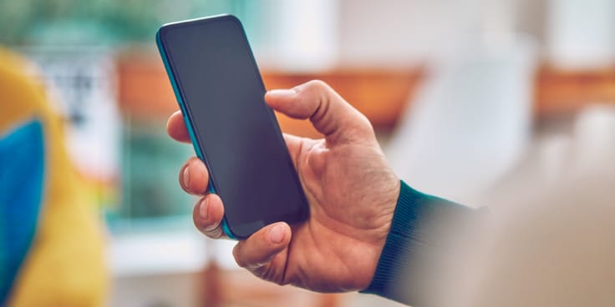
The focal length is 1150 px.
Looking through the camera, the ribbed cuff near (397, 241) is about 0.830 m away.
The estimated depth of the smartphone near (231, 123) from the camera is 0.807 m.
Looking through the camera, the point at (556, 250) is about 0.521 m away.
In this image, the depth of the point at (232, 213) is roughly 0.805 m.
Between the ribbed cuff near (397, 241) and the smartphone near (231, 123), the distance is 0.147 m.
